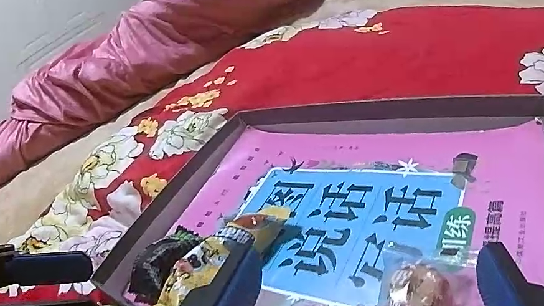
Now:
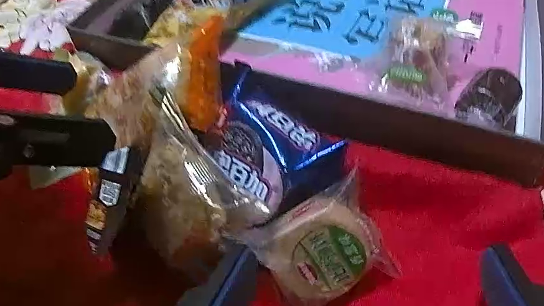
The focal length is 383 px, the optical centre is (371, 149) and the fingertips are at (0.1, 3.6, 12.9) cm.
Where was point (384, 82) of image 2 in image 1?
out of view
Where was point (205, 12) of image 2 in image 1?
[204, 277]
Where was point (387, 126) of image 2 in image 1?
out of view
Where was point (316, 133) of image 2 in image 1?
out of view
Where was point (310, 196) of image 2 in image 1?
out of view
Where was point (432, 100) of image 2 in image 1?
out of view
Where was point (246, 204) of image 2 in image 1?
out of view
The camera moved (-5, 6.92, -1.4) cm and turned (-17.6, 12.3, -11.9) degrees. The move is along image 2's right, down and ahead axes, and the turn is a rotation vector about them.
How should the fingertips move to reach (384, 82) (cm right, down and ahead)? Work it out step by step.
In image 1: out of view, so can't triangulate
Depth ≈ 18.1 cm
Right of the camera = (x - centre x) × depth / focal length = (384 - 371) × 18.1 / 383 = 0.6 cm
Down from the camera = (y - centre y) × depth / focal length = (82 - 149) × 18.1 / 383 = -3.2 cm
Offset = (right, down, depth) - fingertips = (0.6, -3.2, 18.1) - (0.1, 3.6, 12.9) = (0.5, -6.8, 5.2) cm
Is that point where the fingertips would close? no
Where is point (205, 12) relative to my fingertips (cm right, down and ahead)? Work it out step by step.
In image 1: (204, 277)
Lens distortion: large, but it has little effect on this depth
With the camera's turn undone = (204, 277) rotated by (17.6, -12.3, 11.9) degrees = (91, 115)
Shift in x = 91 - 205 = -114 px
Pixels from centre = 91 - 371 = -280 px
Depth = (focal length × move right - pixels from centre × move ahead) / shift = (383 × (-5) - (-280) × (-1.4)) / (-114) = (-1915 - 392) / (-114) = -2307 / (-114) = 20.2 cm
Right of the camera ≈ -9.9 cm
Down from the camera ≈ -8.1 cm
Offset = (right, down, depth) - fingertips = (-9.9, -8.1, 20.2) - (0.1, 3.6, 12.9) = (-10.0, -11.7, 7.3) cm
Is that point where the fingertips would close? no
